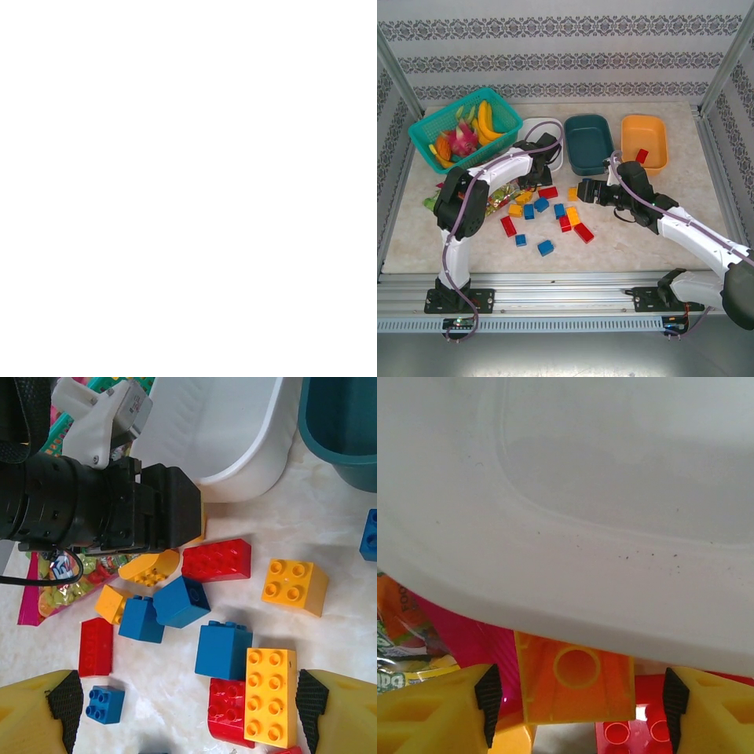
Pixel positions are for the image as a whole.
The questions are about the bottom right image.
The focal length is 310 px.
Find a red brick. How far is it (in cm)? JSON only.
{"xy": [648, 730], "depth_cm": 11.3}
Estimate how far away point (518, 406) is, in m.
0.109
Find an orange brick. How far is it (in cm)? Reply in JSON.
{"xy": [573, 679], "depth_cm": 8.7}
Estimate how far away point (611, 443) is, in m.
0.111
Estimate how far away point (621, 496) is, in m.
0.114
